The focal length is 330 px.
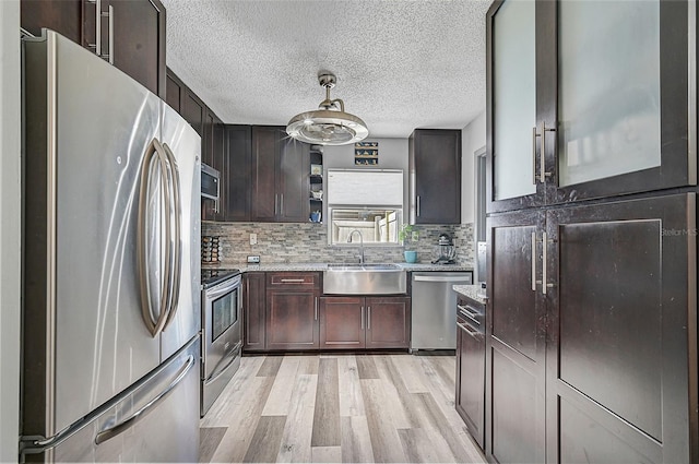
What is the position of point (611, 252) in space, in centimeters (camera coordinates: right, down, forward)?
(75, 6, 96)

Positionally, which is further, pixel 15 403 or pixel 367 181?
pixel 367 181

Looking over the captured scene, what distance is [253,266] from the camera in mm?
3523

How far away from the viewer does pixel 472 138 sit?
3.65m

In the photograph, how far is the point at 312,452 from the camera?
6.23ft

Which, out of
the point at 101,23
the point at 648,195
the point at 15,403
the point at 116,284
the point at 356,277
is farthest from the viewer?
the point at 356,277

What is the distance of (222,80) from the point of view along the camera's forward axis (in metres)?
2.69

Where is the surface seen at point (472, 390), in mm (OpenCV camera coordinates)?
(734, 946, 1979)

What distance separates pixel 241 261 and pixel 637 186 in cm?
387

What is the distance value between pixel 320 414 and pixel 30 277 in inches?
78.0

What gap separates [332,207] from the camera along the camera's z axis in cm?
412

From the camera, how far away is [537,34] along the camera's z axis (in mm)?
1318

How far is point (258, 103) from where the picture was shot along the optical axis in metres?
3.17

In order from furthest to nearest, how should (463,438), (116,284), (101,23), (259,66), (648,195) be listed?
(259,66) > (463,438) > (101,23) > (116,284) > (648,195)

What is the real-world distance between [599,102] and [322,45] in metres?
1.69

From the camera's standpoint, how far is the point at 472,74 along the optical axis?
2.56 meters

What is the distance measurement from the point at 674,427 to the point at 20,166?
1.59 meters

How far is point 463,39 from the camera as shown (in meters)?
2.10

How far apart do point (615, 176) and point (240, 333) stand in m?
3.16

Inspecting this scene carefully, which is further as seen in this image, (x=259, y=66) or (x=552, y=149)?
(x=259, y=66)

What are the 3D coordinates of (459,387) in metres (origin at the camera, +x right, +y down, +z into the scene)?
(0.73, 1.04, 2.22)

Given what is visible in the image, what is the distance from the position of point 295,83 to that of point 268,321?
7.60ft

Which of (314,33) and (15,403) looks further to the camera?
(314,33)
